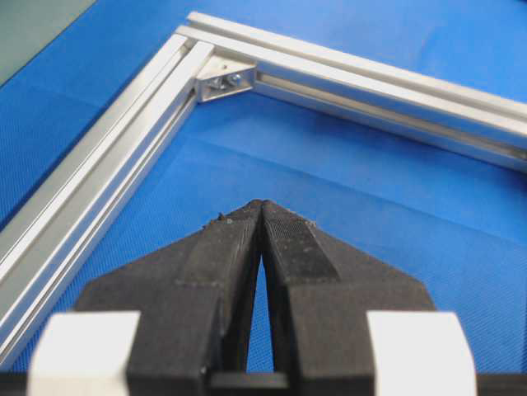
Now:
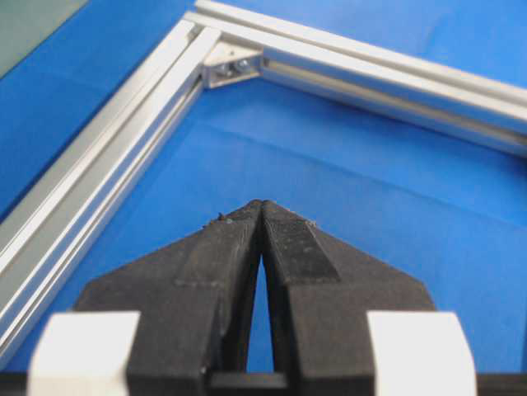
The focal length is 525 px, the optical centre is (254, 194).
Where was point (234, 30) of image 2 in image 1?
[227, 44]
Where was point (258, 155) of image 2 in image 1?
[252, 169]
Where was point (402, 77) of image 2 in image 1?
[396, 91]
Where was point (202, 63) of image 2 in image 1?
[195, 76]
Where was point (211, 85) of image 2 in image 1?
[204, 99]
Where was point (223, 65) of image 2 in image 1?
[216, 79]
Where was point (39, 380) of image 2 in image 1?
on the gripper
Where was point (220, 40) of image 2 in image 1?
[213, 53]
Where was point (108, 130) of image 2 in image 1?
[99, 145]
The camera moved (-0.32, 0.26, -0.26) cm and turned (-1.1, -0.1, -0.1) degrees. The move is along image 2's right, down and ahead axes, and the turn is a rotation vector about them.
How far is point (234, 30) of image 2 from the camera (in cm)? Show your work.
In image 1: (227, 44)
Lens distortion: small
With the camera's turn undone = (227, 44) rotated by (1.1, 0.1, 0.1) degrees = (228, 33)
Disparity in x = 228 − 234 = -6 px, too small to triangulate
Depth ≈ 32.2 cm
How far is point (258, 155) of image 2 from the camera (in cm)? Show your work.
In image 1: (252, 169)
Lens distortion: small
With the camera's turn undone = (252, 169) rotated by (1.1, 0.1, 0.1) degrees = (253, 159)
Disparity in x = 253 − 258 = -5 px, too small to triangulate
Depth ≈ 29.9 cm
